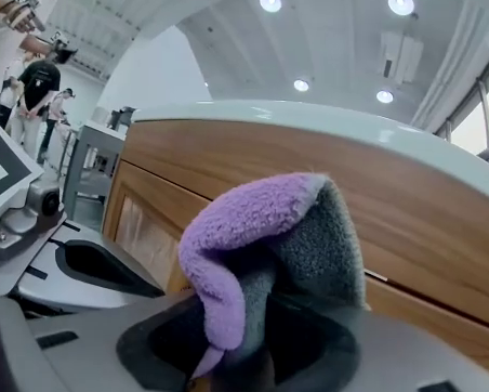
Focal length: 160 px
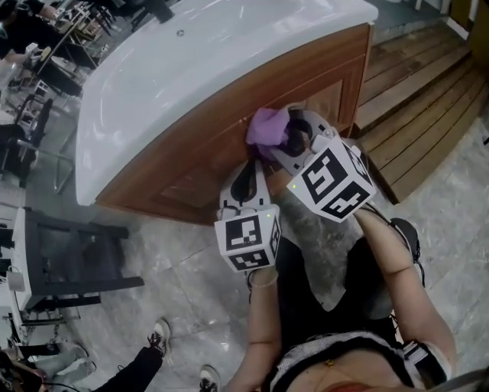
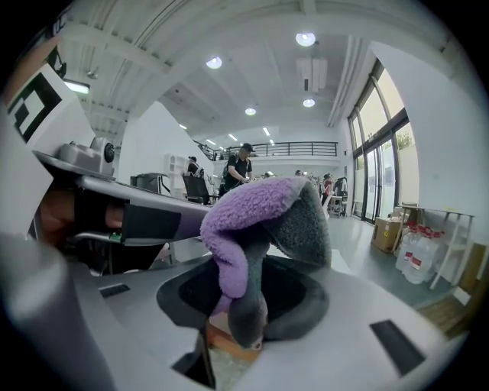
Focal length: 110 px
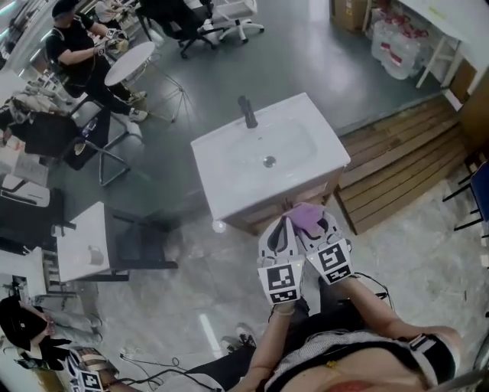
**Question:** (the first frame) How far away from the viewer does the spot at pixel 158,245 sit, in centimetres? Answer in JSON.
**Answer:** {"answer_cm": 17.5}

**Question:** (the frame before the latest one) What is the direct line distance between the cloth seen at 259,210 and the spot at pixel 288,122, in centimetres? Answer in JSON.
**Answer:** {"answer_cm": 665.5}

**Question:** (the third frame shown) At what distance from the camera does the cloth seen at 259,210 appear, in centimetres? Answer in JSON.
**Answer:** {"answer_cm": 6.0}

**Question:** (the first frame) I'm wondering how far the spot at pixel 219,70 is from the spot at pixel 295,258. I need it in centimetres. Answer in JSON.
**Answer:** {"answer_cm": 606.1}

